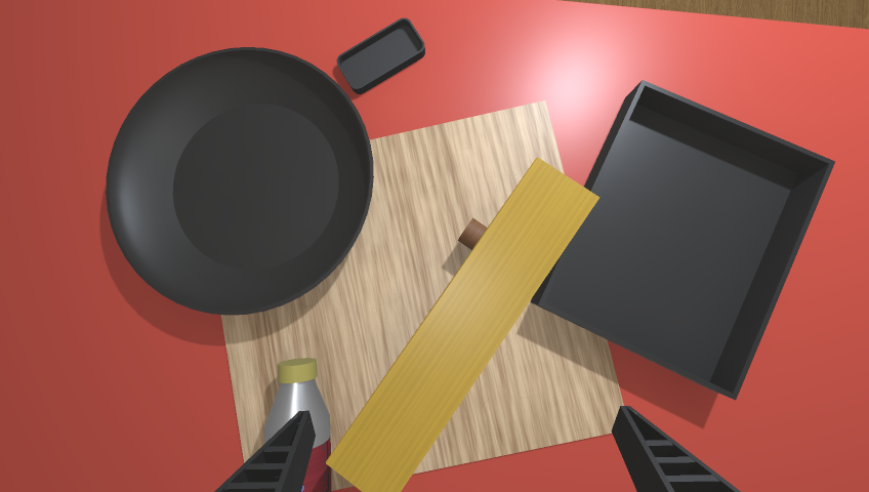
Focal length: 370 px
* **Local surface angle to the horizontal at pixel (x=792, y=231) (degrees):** 90 degrees
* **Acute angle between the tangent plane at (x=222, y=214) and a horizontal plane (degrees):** 0 degrees
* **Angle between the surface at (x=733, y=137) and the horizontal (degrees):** 90 degrees
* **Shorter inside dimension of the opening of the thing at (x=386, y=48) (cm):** 3.5 cm
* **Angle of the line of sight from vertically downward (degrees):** 6 degrees
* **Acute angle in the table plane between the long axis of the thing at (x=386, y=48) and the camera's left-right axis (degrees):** 31 degrees
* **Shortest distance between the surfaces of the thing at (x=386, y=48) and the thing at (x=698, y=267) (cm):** 18.3 cm
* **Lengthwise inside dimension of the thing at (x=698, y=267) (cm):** 19.6 cm
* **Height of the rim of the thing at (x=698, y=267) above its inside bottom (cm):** 2.7 cm
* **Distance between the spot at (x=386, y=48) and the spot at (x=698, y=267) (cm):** 33.8 cm
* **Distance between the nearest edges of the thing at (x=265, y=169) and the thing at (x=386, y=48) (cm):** 2.1 cm
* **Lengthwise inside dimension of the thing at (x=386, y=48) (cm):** 7.5 cm
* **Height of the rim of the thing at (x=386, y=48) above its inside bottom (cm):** 0.8 cm
